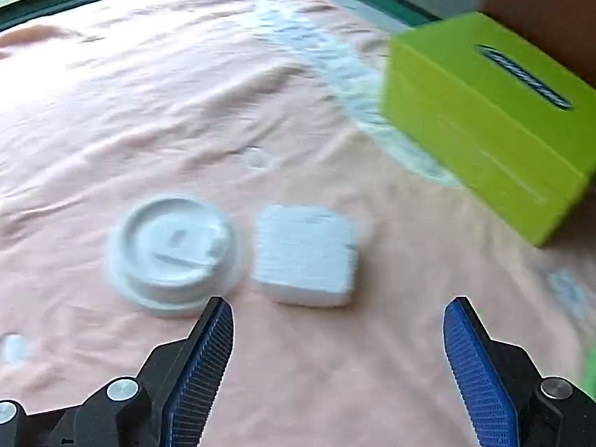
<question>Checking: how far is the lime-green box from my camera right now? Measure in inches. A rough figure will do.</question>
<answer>The depth is 12 inches.</answer>
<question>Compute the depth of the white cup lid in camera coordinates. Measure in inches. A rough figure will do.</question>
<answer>The white cup lid sits about 10 inches away.</answer>
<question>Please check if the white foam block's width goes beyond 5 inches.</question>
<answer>No</answer>
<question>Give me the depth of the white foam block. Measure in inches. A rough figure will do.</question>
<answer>It's 10 inches away.</answer>
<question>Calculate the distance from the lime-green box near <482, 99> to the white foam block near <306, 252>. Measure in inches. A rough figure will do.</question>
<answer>Best guess: 7 inches.</answer>
